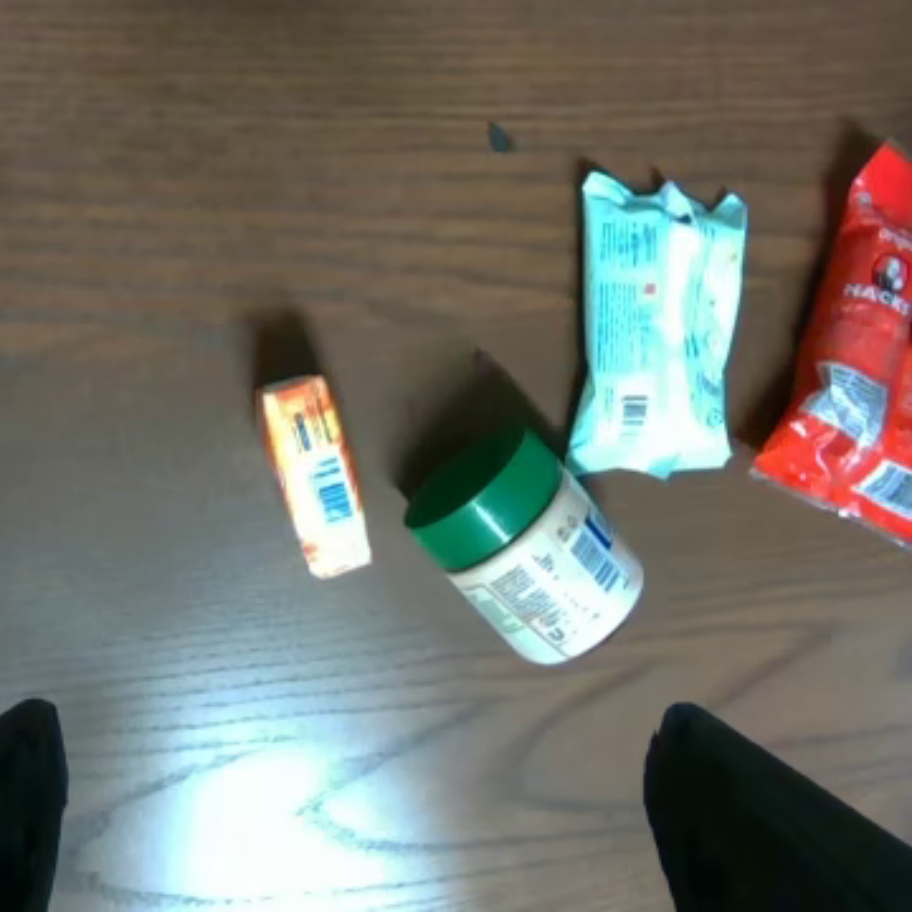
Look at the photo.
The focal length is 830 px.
Query: I want to add a text label beside the green-lidded jar on its side facing the gripper. Should it go to the right or left of the green-lidded jar?
Result: Left
Query: Which would survive longer if the image were gradually cropped from the left: the packet at (x=855, y=454) or the green-lidded jar?
Result: The packet
Query: Does hugging the left side of the frame give more or less clearance from the orange box at (x=307, y=447) than hugging the right side?
Result: Less
Query: If this photo were rotated a quarter turn anticlockwise, which part would the packet at (x=855, y=454) end up in, bottom or top?
Result: Top
